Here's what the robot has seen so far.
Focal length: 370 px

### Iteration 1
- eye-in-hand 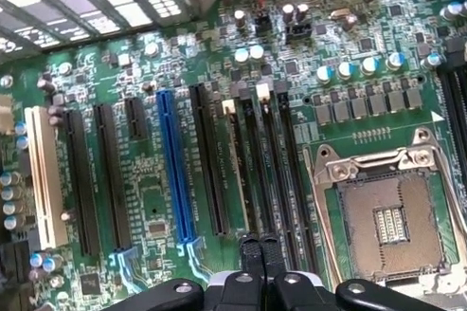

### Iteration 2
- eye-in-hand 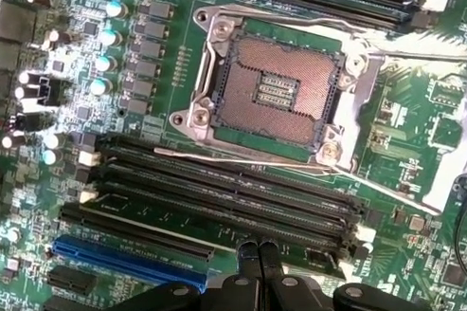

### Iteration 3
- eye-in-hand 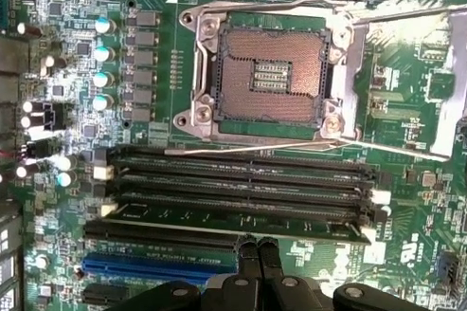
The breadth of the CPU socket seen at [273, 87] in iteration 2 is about 6.3 centimeters.
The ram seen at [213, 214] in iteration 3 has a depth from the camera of 20.4 centimeters.
